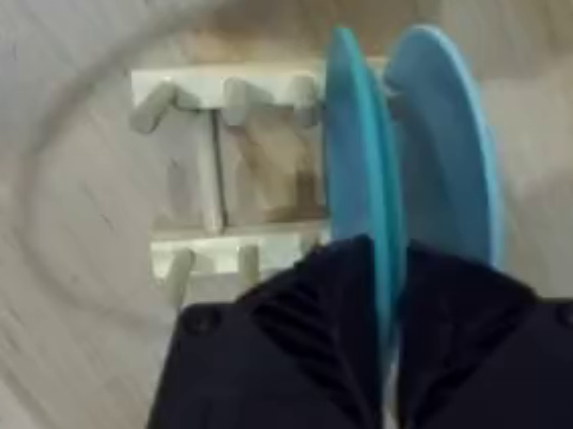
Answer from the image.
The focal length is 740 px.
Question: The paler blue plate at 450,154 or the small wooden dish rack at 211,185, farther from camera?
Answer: It would be the small wooden dish rack.

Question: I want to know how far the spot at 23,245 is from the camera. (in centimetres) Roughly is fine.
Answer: It's about 32 cm away.

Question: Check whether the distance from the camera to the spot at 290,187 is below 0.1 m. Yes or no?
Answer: no

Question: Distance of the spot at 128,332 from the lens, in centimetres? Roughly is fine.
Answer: It's about 33 cm away.

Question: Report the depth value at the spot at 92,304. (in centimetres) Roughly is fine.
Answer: About 33 cm from the camera.

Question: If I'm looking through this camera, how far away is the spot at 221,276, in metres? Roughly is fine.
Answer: The camera is 0.32 m from the spot at 221,276.

